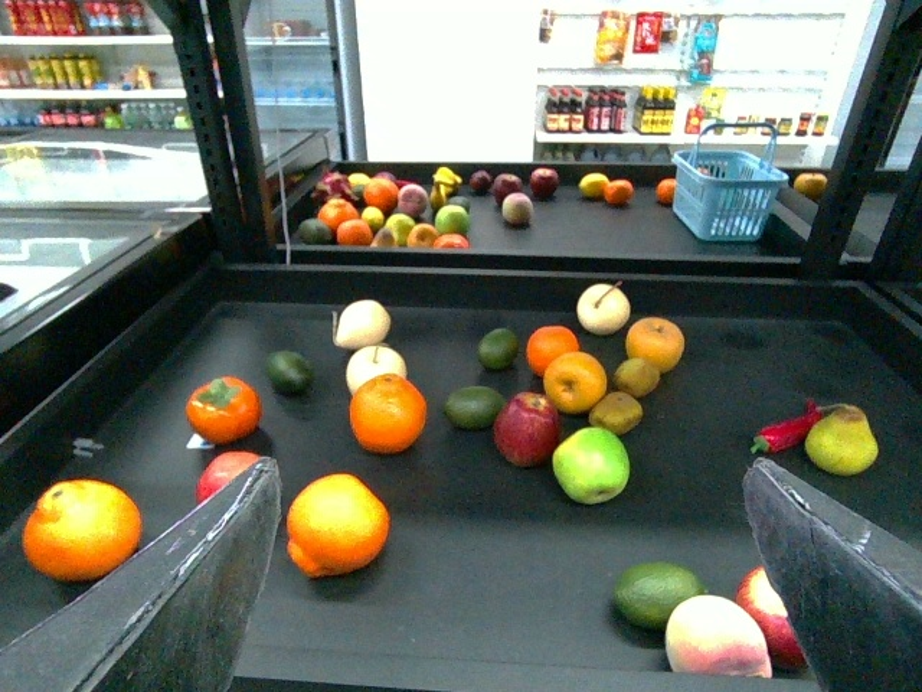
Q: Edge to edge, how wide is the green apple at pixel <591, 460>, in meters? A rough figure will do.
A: Just about 0.08 m.
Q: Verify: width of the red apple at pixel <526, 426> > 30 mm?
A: yes
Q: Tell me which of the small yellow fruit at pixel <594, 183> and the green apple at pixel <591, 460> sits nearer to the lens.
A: Pretty sure it's the green apple.
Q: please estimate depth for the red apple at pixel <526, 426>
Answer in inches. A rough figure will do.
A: Maybe 27 in.
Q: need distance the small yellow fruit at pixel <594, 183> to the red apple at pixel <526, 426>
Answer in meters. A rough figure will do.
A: Somewhere around 1.26 m.
